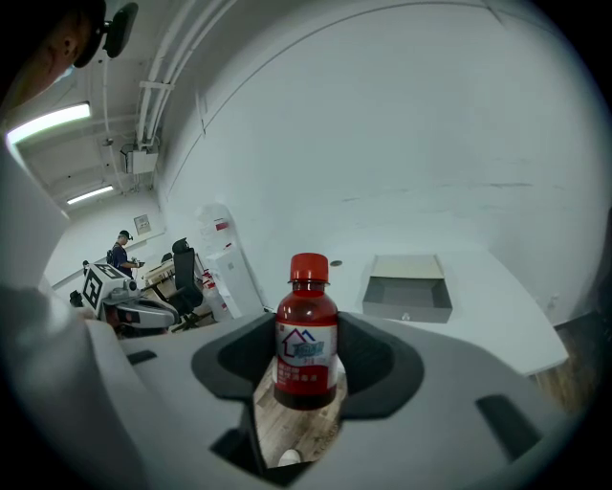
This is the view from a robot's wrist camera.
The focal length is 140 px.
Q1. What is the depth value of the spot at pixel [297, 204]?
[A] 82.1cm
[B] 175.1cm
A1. A

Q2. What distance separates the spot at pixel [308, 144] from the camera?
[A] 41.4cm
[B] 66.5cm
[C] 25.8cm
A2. B

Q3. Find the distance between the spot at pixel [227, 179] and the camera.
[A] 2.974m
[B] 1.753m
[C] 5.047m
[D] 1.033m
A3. D

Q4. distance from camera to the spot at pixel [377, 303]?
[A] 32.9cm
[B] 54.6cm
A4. A

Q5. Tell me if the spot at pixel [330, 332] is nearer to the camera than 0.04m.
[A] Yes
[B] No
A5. B

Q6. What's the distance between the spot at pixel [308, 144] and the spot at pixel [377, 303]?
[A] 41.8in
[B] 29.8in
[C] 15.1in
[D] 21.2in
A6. B

